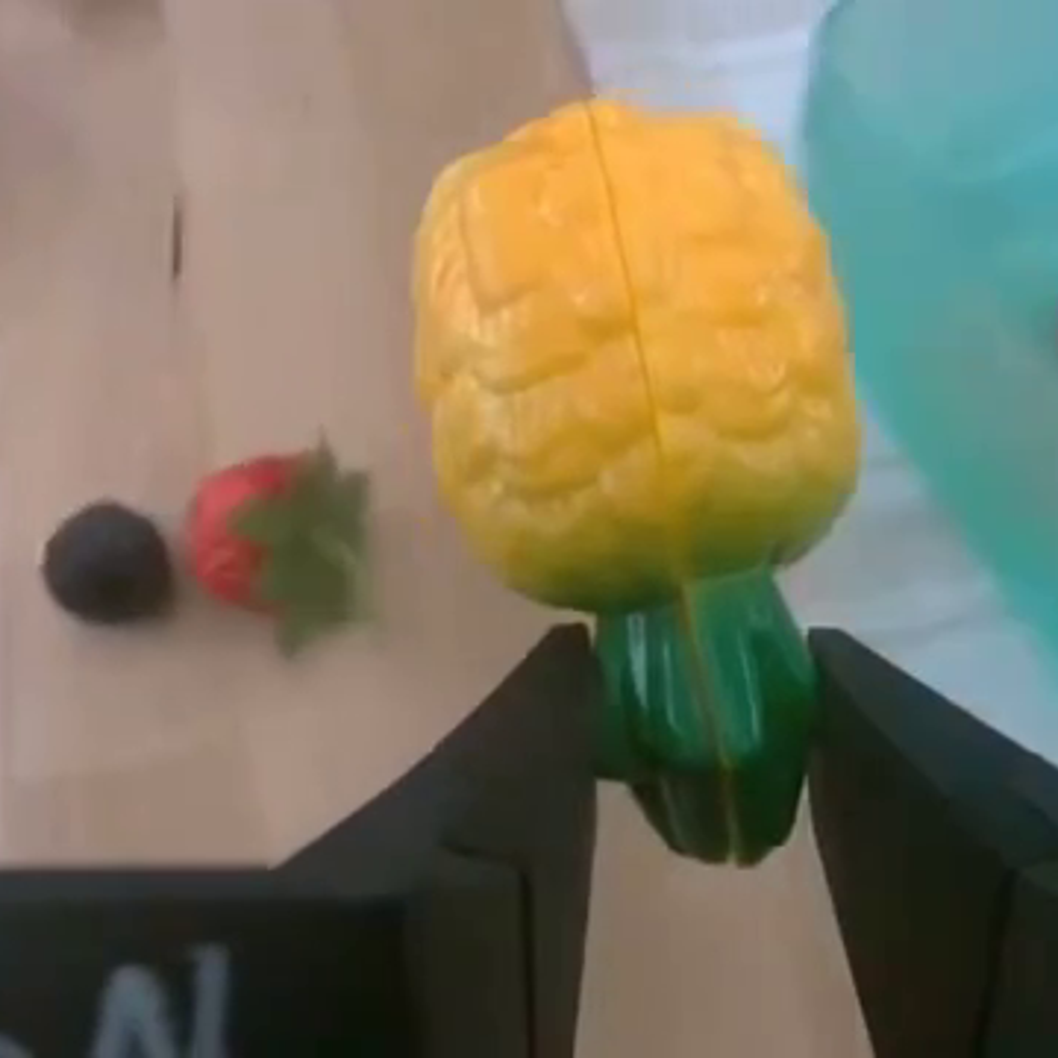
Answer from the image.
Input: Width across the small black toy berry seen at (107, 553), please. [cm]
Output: roughly 2.3 cm
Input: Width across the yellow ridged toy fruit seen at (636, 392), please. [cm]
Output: roughly 4.2 cm
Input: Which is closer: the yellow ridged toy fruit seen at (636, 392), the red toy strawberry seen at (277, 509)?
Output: the yellow ridged toy fruit
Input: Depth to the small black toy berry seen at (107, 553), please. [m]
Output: roughly 0.184 m
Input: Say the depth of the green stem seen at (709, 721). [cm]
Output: roughly 9.5 cm
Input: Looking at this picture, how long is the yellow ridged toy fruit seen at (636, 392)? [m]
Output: roughly 0.081 m
